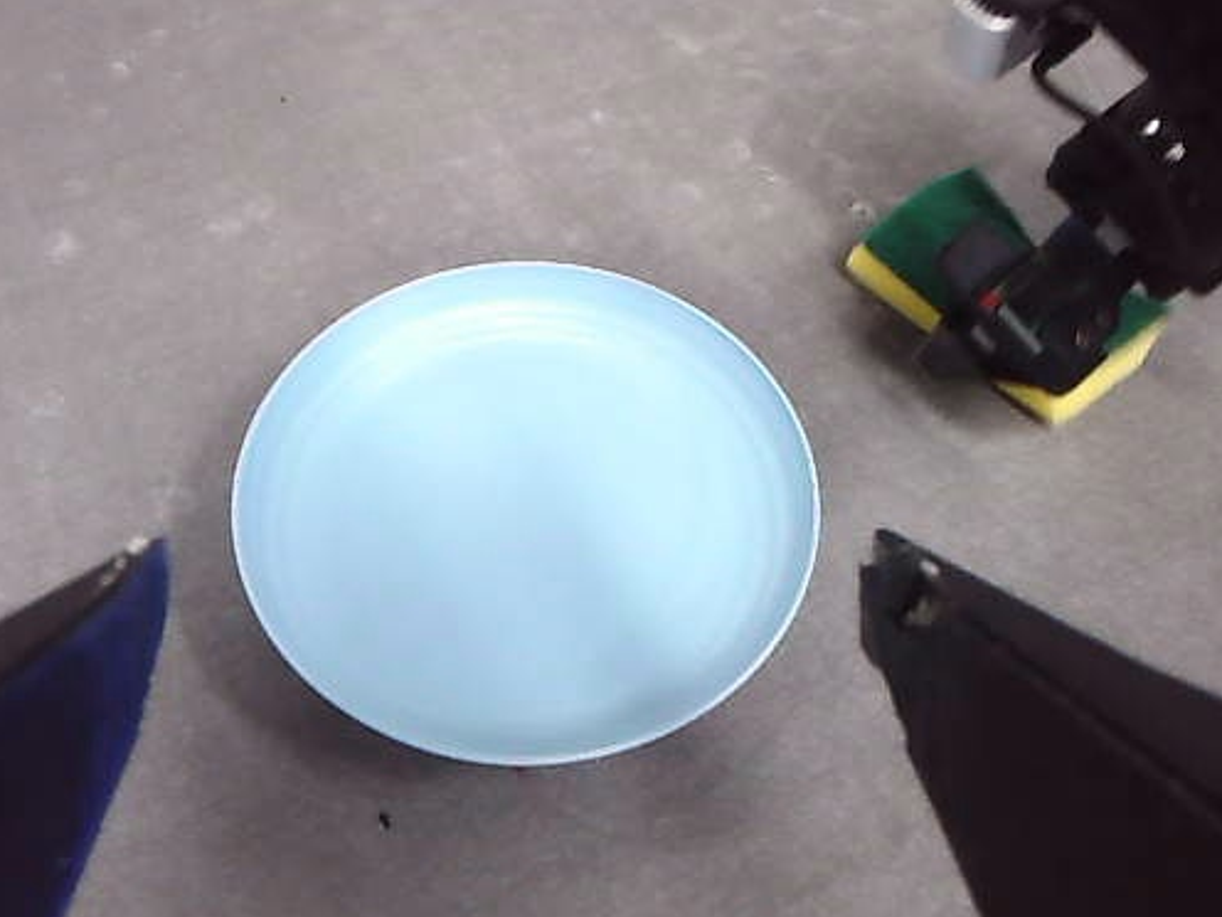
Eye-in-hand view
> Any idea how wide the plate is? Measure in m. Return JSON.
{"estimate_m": 0.198}
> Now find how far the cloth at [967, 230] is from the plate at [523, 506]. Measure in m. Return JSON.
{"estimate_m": 0.188}
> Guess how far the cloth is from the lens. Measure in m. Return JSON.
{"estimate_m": 0.404}
